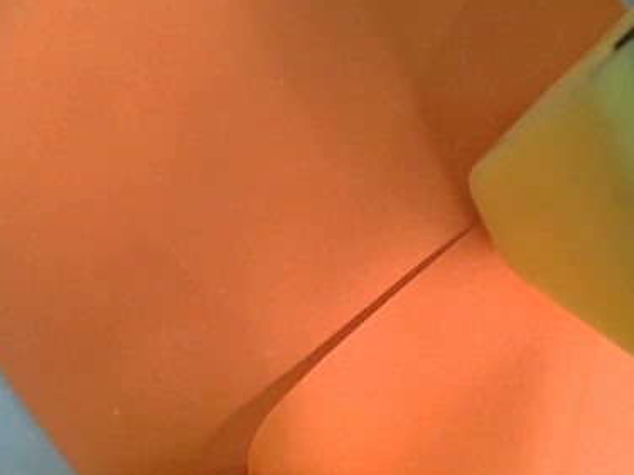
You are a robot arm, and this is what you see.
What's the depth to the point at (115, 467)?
~88 millimetres
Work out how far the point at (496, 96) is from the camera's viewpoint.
~91 millimetres
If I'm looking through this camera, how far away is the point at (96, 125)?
~84 millimetres
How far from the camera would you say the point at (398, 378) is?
~93 millimetres
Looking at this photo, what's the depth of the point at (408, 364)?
~93 millimetres
